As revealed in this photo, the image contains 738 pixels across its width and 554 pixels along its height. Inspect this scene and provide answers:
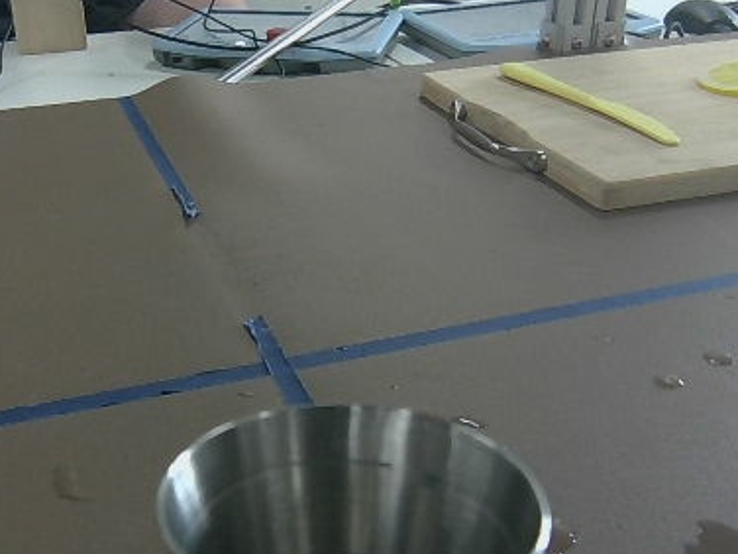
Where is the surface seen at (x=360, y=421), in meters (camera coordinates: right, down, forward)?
(-0.002, 0.029, 0.185)

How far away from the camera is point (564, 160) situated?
544 millimetres

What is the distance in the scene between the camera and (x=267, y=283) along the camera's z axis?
0.433 metres

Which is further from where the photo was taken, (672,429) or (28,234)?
(28,234)

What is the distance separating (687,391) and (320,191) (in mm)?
246

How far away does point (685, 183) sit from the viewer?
52.7 centimetres

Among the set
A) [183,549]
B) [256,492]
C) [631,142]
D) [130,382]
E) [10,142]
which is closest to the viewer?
[183,549]

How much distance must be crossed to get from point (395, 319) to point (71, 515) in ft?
0.564

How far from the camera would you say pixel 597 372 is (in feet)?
1.229

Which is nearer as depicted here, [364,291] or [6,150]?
[364,291]

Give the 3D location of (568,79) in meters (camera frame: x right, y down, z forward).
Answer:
(0.143, -0.143, 0.687)

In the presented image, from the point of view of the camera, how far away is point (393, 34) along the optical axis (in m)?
1.211

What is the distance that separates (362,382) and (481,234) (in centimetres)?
15.2

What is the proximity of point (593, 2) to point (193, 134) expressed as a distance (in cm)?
37.0

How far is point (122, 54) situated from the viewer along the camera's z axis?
1229 mm

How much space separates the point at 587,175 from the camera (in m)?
0.524

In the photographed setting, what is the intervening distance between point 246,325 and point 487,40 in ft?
2.851

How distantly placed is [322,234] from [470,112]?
7.95 inches

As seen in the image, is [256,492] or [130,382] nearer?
[256,492]

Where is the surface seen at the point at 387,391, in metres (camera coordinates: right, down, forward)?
(0.007, 0.045, 0.357)

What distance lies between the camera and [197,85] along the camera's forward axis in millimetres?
722

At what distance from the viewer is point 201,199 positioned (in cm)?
52.4

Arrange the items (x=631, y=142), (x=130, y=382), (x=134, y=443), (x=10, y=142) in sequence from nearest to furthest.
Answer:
(x=134, y=443), (x=130, y=382), (x=631, y=142), (x=10, y=142)
